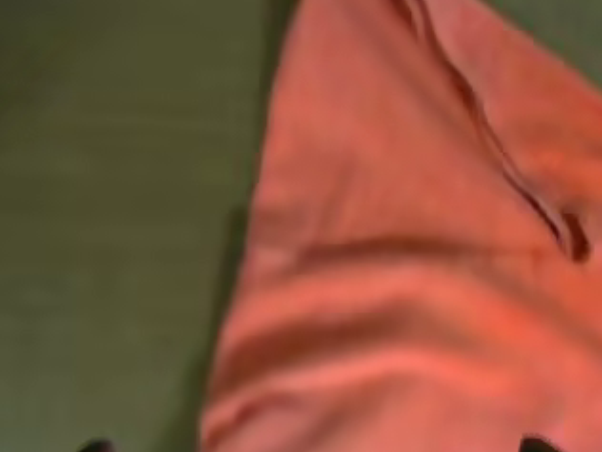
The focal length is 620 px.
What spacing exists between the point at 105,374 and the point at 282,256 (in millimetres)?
81

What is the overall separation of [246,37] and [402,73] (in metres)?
0.07

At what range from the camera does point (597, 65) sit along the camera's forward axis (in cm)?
25.9

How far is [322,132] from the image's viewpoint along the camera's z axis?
248 mm

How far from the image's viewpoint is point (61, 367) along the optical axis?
23.5 cm

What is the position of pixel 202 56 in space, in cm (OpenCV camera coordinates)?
(-3.9, -6.8, 25.2)

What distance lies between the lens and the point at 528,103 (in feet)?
0.82

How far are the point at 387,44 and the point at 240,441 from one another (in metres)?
0.17

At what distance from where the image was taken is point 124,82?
25.0 cm

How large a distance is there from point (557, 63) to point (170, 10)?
0.522 ft

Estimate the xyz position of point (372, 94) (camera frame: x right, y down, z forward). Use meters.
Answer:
(0.029, -0.052, 0.250)

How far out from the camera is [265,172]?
0.25m

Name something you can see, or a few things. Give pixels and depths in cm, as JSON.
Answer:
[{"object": "orange cloth", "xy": [475, 290], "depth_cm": 24.5}]

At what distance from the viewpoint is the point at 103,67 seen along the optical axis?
0.820ft

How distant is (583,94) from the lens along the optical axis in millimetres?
253
